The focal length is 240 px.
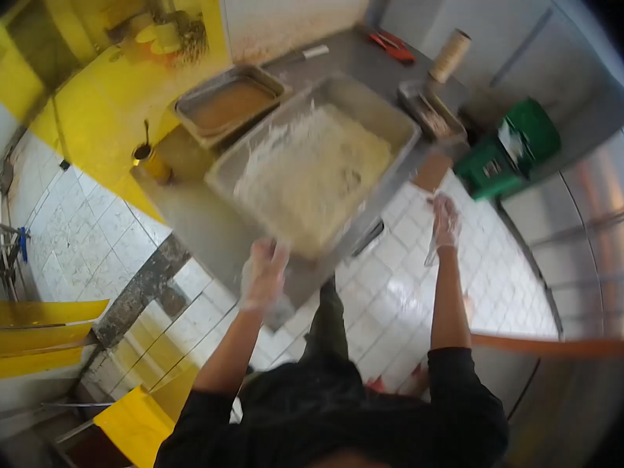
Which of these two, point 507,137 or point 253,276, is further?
point 507,137

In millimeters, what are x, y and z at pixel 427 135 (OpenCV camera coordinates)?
(413, -348, 729)

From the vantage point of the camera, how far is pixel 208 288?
1.25 meters

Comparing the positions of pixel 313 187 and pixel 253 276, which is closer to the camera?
pixel 253 276

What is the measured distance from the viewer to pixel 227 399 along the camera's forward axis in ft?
1.12

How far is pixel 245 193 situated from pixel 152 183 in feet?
0.94

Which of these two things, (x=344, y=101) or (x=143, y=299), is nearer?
(x=344, y=101)

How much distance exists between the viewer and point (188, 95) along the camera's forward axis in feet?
1.88

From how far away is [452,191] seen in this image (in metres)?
1.66

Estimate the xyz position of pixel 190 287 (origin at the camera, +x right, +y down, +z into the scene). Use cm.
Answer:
(-69.0, 30.8, 122.4)

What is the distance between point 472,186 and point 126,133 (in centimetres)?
212.3

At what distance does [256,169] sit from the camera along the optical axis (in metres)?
0.61

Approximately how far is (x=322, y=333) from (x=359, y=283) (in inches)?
27.69

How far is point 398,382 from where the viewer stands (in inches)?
48.25

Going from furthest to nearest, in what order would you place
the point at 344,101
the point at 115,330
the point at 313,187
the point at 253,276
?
the point at 115,330 → the point at 344,101 → the point at 313,187 → the point at 253,276

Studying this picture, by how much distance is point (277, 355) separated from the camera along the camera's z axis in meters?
1.21

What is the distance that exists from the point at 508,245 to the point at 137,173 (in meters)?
2.41

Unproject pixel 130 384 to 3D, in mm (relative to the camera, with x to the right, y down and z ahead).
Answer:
(-1087, 928, 924)

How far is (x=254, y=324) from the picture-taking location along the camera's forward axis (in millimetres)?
387

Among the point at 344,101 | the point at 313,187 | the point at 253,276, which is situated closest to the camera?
the point at 253,276

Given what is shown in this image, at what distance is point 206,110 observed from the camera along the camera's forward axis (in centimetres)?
59.8

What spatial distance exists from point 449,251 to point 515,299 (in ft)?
6.25

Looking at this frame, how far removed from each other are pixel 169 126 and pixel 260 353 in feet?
3.99
